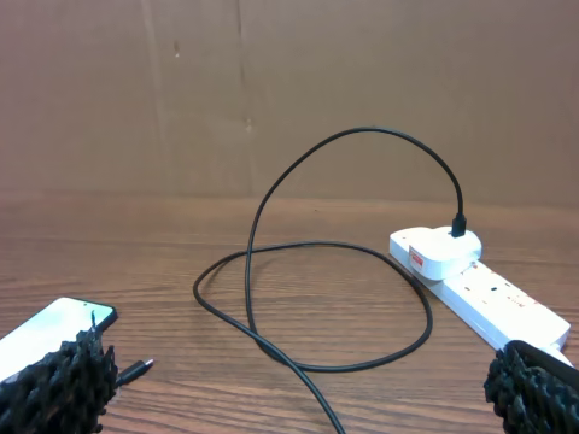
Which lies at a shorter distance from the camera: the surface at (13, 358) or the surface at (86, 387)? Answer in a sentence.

When the surface at (13, 358) and the surface at (86, 387) are compared by distance to the camera, the closer is the surface at (86, 387).

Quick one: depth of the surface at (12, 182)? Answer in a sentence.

From the viewpoint of this photo, the surface at (12, 182) is 0.73 m away.

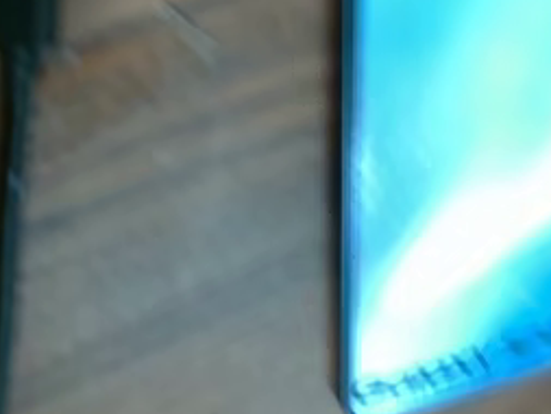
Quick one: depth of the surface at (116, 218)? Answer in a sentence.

From the viewpoint of this photo, the surface at (116, 218) is 0.14 m away.

